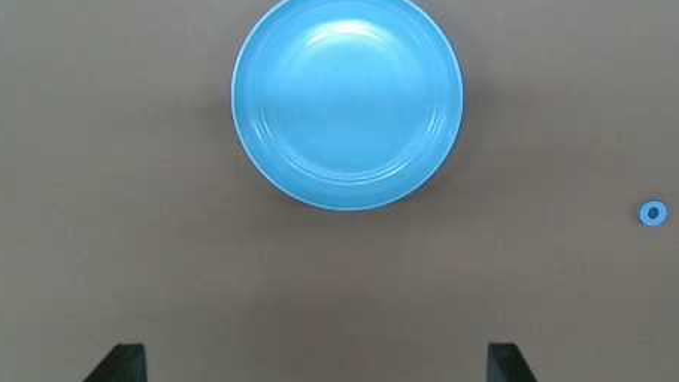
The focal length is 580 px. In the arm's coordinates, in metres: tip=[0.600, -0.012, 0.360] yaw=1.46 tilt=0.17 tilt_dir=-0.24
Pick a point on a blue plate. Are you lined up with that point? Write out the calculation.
Blue plate: at (348, 87)
Where the gripper would land: (351, 103)
Offset right in the picture: about -0.003 m
Offset up in the picture: about 0.015 m
Picture right, in the arm's axes = (cos(yaw), sin(yaw)) = (cos(1.46), sin(1.46)) = (0.111, 0.994)
Picture up, in the arm's axes = (-sin(yaw), cos(yaw)) = (-0.994, 0.111)
Move = offset right * picture right + offset up * picture up = -0.003 * (0.111, 0.994) + 0.015 * (-0.994, 0.111) = (-0.015, -0.001) m
Target = tip + move = (0.600, -0.012) + (-0.015, -0.001) = (0.585, -0.013) m
Distance to move = sqrt((-0.015)^2 + (-0.001)^2) = 0.015 m
Lined up (within 0.02 m)? 0.015 < 0.02, so yes
